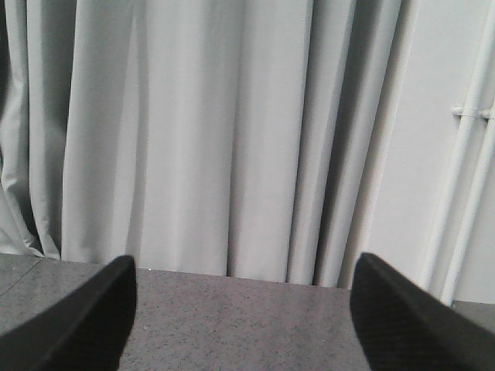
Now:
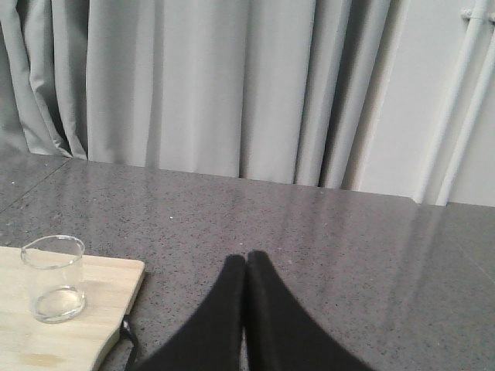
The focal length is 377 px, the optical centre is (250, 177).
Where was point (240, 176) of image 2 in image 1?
[228, 274]
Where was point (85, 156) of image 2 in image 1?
[58, 255]
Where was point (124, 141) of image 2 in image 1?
[102, 237]
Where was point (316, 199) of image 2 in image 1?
[311, 303]
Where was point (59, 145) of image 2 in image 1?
[29, 245]
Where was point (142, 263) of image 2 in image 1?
out of view
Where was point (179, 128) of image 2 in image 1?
[162, 223]
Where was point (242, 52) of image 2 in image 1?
[229, 147]
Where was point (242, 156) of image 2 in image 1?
[230, 252]
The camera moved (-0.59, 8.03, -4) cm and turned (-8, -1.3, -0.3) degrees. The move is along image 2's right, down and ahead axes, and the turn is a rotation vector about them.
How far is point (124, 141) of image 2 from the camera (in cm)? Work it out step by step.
Match in image 1: (102, 237)
Lens distortion: small
With the camera's turn undone = (102, 237) rotated by (8, 1.3, 0.3) degrees = (113, 183)
Disparity in y = 183 − 141 = 42 px
Pixels from centre = 183 − 177 = 6 px
Depth = (focal length × move down − pixels from centre × move ahead) / disparity = (377 × 8.03 − 6 × (-4)) / 42 = (3027.31 − (-24)) / 42 = 3051.31 / 42 = 72.7 cm
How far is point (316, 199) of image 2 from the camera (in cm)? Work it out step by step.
Match in image 1: (311, 303)
Lens distortion: small
With the camera's turn undone = (311, 303) rotated by (8, 1.3, 0.3) degrees = (317, 247)
Disparity in y = 247 − 199 = 48 px
Pixels from centre = 247 − 177 = 70 px
Depth = (focal length × move down − pixels from centre × move ahead) / disparity = (377 × 8.03 − 70 × (-4)) / 48 = (3027.31 − (-280)) / 48 = 3307.31 / 48 = 68.9 cm
